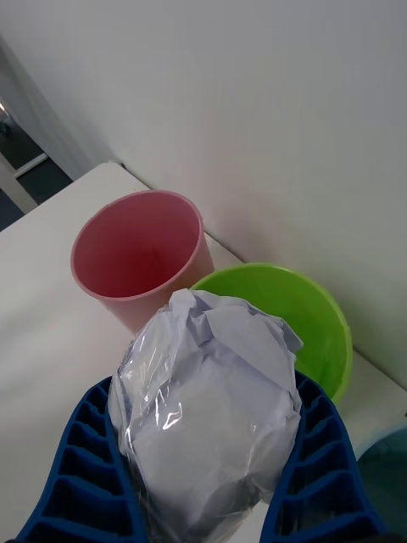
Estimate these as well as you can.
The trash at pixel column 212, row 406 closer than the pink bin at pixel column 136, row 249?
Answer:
Yes.
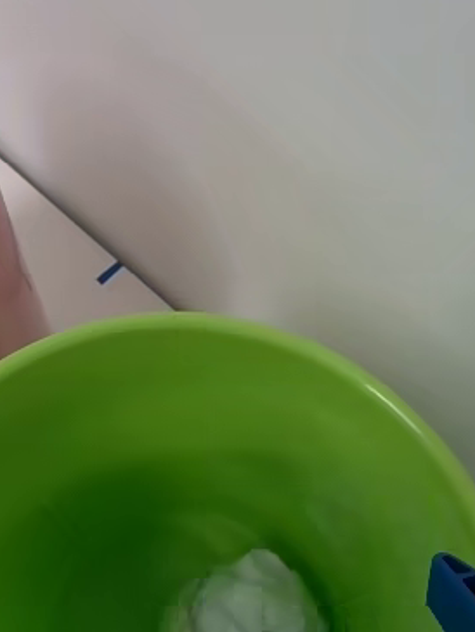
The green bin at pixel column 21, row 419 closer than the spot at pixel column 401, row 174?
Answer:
Yes.
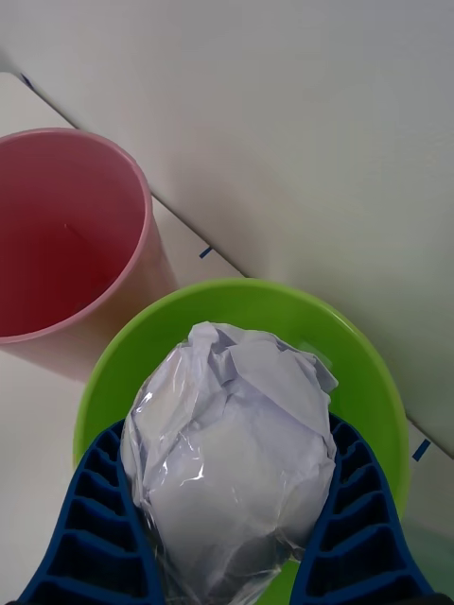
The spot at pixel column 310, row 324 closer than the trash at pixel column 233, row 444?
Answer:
No.
